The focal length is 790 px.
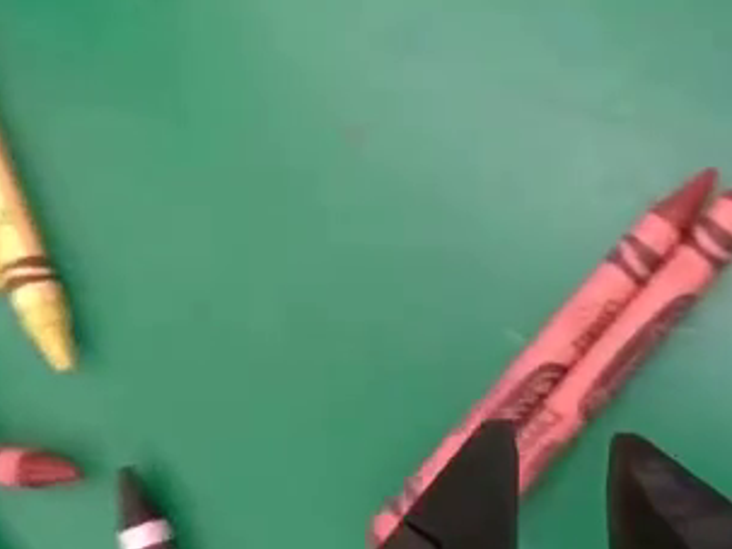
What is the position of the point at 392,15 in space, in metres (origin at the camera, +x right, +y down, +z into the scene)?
(0.007, -0.058, 0.182)

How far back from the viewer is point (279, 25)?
191 millimetres

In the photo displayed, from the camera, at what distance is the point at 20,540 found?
0.18m

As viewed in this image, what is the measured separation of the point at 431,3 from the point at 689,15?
5.6cm

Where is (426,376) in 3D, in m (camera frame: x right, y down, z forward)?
(0.013, 0.021, 0.161)

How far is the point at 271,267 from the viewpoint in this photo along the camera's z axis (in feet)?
0.59

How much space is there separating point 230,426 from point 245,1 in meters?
0.10

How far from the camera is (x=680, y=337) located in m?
0.14

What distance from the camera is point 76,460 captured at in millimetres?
180

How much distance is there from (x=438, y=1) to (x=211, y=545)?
128mm

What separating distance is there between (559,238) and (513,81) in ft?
0.12

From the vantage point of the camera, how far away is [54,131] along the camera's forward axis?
19.9cm

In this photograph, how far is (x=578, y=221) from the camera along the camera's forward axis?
0.15 meters

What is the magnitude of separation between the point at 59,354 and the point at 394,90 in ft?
0.30

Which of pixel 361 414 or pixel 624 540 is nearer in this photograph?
pixel 624 540

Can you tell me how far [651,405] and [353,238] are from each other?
72 mm

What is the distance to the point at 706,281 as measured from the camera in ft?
0.45

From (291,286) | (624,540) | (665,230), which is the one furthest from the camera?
(291,286)

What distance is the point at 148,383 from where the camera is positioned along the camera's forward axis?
0.600ft

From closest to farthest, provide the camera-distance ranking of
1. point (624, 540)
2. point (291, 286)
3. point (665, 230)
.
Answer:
point (624, 540)
point (665, 230)
point (291, 286)

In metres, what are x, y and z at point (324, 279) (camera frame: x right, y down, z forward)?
(-0.008, 0.001, 0.174)

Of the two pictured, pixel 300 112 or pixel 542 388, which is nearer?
pixel 542 388
